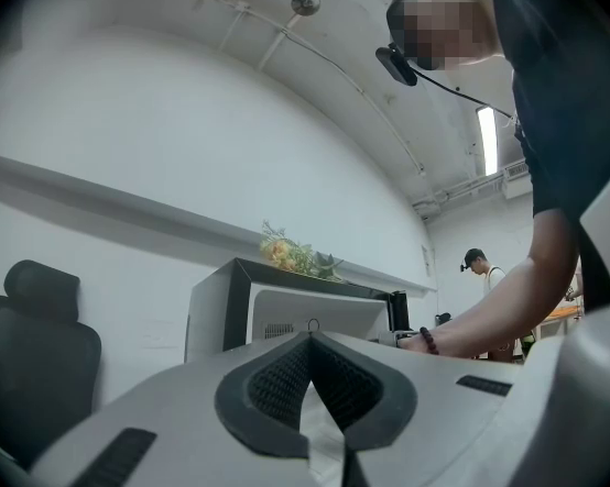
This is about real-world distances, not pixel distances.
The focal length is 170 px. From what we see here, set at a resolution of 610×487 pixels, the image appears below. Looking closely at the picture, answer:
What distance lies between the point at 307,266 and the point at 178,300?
0.614 meters

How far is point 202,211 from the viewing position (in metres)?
0.619

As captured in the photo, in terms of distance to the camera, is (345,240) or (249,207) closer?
(249,207)

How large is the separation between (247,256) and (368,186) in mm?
1472

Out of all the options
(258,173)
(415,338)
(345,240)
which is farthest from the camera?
(345,240)

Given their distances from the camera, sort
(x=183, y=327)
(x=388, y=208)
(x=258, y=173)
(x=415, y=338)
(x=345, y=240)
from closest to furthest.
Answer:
(x=415, y=338) → (x=183, y=327) → (x=258, y=173) → (x=345, y=240) → (x=388, y=208)

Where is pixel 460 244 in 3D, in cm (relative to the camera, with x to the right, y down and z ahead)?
(295.1, -0.5, 244.8)

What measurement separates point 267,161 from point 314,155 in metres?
0.473

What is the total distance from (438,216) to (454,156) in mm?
1466

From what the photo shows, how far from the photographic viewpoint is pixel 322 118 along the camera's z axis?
1.524 meters

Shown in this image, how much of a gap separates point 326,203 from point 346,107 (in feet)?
4.111

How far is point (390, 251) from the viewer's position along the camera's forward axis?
1560 mm

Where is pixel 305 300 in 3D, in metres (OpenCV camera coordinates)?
(0.001, 0.085, 0.237)

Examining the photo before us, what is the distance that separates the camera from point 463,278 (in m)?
2.249

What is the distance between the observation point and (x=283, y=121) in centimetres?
111.6

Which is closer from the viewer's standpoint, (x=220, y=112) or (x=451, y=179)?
(x=220, y=112)

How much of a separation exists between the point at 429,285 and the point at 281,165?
272.5cm

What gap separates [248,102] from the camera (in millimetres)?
946

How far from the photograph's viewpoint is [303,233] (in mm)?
931

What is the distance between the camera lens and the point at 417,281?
1.875 m

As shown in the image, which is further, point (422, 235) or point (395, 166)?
point (422, 235)

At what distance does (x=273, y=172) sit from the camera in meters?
0.923

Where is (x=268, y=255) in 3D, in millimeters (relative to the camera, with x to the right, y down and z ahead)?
(-68, 22, 301)
